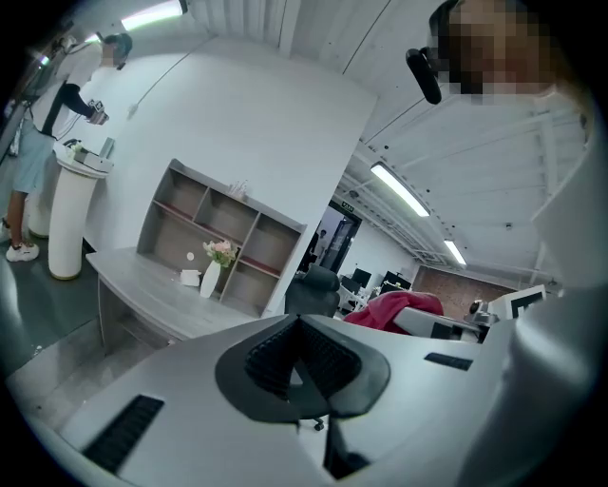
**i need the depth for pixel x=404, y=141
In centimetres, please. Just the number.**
137.7

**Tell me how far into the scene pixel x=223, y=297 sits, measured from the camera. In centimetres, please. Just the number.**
76.5

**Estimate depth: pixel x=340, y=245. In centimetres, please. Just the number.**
408.8

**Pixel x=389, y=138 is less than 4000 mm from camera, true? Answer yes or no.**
Yes

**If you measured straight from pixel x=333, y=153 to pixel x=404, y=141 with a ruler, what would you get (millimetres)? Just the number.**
1329

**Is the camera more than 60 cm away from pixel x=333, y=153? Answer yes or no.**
Yes

